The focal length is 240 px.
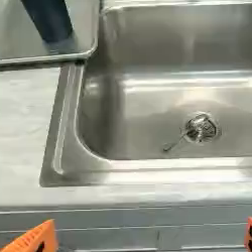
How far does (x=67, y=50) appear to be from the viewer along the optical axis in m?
0.54

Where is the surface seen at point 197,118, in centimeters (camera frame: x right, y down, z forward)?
(20.0, -2.0, 67.7)

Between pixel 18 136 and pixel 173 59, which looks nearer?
pixel 18 136

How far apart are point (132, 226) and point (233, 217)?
0.19 metres

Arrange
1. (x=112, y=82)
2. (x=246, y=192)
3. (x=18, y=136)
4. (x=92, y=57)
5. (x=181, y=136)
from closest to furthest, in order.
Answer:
(x=246, y=192)
(x=18, y=136)
(x=92, y=57)
(x=181, y=136)
(x=112, y=82)

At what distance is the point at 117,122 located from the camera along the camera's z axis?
2.201ft

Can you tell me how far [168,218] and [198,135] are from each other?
0.988 feet

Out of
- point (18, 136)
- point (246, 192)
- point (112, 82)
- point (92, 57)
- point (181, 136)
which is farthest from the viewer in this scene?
point (112, 82)

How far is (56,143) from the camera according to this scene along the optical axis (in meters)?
0.42

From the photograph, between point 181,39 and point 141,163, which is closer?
point 141,163

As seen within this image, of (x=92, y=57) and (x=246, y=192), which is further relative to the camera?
(x=92, y=57)

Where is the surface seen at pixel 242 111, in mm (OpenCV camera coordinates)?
(329, -41, 671)

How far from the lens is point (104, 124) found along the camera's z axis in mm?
604

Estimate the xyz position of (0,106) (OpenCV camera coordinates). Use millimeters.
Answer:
(-229, -32, 477)

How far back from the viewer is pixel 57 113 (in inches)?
17.88

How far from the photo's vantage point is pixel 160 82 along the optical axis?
73.7cm

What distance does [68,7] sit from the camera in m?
0.63

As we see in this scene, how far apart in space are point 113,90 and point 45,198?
1.351 feet

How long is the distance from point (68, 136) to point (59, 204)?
0.384 feet

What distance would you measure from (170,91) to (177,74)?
0.05 metres

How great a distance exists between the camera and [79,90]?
48.4 centimetres

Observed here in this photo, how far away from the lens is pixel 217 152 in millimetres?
609

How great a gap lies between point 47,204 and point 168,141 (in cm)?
37.3
